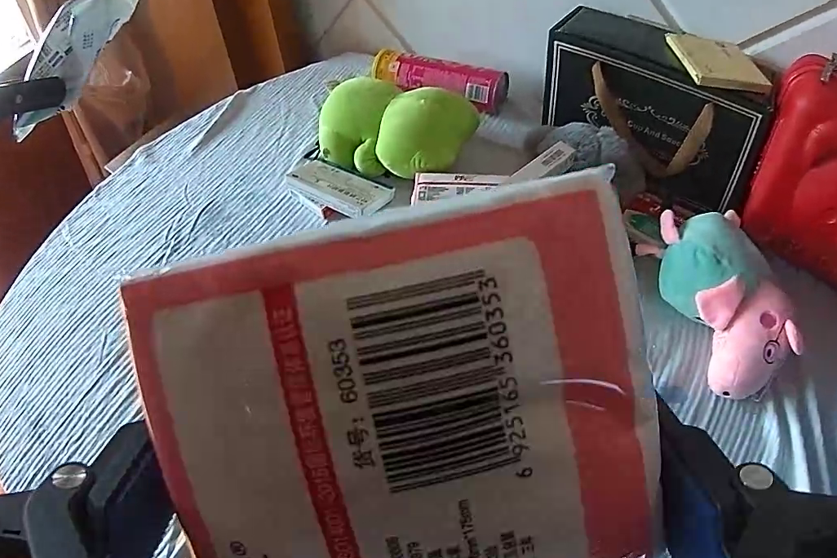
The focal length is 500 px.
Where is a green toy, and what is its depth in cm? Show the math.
Position in the image: (375, 130)
Opposite edges: (390, 172), (403, 92)
Size in the image = sqrt((403 - 390)^2 + (172 - 92)^2) = 81 px
Real size: about 10.2 cm
Distance = focal length * real size / size in the image = 500 * 10.2 / 81 = 63.0 cm
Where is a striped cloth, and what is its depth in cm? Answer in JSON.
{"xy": [53, 385], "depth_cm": 47.2}
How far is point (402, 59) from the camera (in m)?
0.758
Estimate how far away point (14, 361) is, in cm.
49.7
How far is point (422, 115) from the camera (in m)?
0.587
